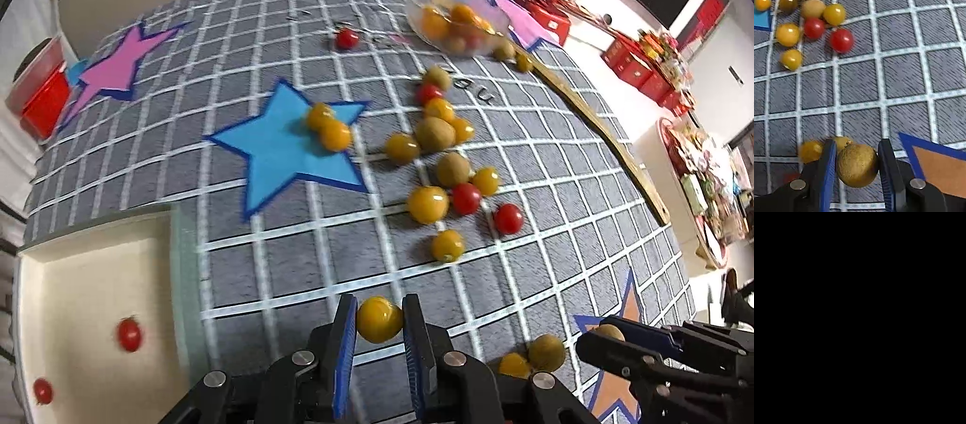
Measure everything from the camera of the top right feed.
The distance from the camera to the brown fruit at (x=857, y=166) is 105 millimetres.
Looking through the camera, point (x=786, y=109) is about 187 millimetres away.
Point (x=796, y=135) sits 180 millimetres from the camera.
In the real scene, the brown fruit at (x=857, y=166) and point (x=796, y=135) are separated by 95 millimetres, point to point.
Point (x=777, y=202) is at a depth of 65 millimetres.
The depth of point (x=856, y=34) exceeds that of point (x=845, y=166) by 76 millimetres.
The distance from point (x=829, y=135) to point (x=856, y=34) is 96 millimetres.
From the viewpoint of this photo, point (x=773, y=99) is 193 millimetres away.
